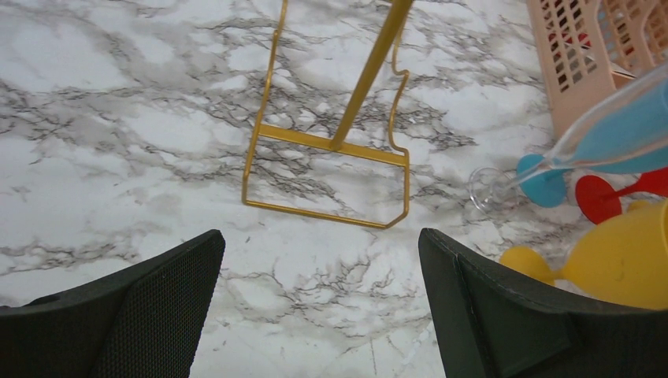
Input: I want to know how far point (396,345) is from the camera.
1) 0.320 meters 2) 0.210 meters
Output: 1)
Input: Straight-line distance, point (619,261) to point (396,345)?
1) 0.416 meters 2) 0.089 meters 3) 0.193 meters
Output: 3)
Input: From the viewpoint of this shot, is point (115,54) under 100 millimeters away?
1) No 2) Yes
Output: 1)
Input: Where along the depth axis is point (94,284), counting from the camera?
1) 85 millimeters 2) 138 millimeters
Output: 1)
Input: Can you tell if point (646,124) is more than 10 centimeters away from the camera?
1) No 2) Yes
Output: 2)
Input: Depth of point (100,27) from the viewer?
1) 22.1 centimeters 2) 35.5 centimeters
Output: 2)
